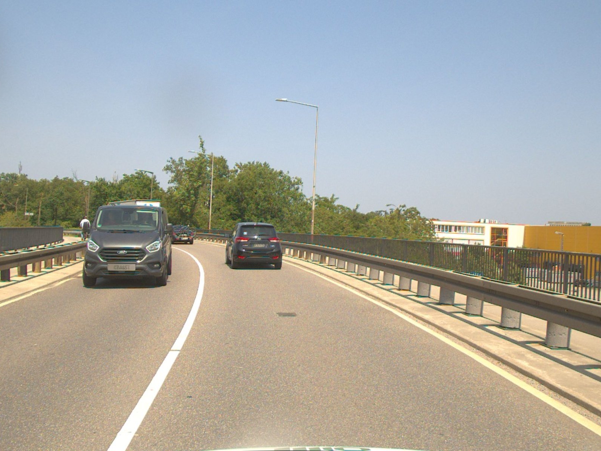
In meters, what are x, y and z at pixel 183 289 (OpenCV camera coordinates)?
(-2.80, 1.45, 14.43)

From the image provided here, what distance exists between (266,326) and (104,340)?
7.85ft

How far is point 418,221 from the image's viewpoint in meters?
72.3

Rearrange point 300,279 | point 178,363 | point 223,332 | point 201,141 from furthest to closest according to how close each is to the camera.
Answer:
point 201,141, point 300,279, point 223,332, point 178,363

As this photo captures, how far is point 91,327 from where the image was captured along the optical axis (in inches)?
356

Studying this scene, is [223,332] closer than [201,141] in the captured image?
Yes

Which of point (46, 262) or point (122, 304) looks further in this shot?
point (46, 262)

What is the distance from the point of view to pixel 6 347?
7.60 meters

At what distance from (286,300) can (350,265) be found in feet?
23.0

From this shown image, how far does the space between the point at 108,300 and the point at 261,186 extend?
56.3 m

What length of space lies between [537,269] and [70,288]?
10.8 m

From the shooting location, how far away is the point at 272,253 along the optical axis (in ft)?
67.0

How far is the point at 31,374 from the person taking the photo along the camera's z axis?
20.5 feet

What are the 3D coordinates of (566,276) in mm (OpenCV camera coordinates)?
(5349, 981, 12320)

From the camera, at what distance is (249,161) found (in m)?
77.2

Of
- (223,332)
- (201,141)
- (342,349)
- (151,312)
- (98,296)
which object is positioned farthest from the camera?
(201,141)

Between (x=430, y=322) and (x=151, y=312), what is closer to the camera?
(x=430, y=322)

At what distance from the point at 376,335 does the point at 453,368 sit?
1.79 m

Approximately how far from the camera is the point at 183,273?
19048 mm

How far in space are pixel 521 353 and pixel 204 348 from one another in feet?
12.4

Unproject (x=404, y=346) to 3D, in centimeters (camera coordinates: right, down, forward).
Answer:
(133, 147, 778)

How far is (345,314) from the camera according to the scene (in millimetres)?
10636

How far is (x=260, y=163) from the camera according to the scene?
7498cm
